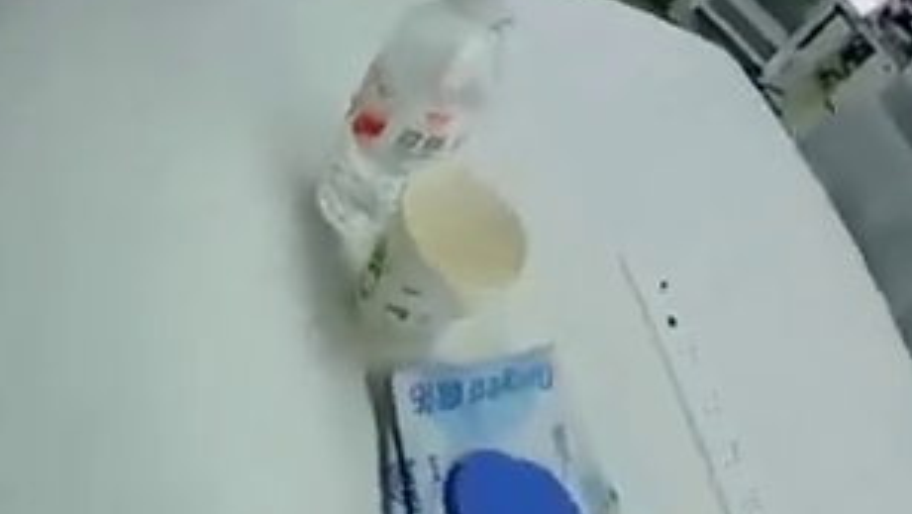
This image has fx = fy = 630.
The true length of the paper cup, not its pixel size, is 3.3 inches.
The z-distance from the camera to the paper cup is 11.1 inches.
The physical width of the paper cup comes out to 2.3 inches.
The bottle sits 10.6 inches from the camera.
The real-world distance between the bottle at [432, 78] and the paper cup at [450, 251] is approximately 3.1 inches.
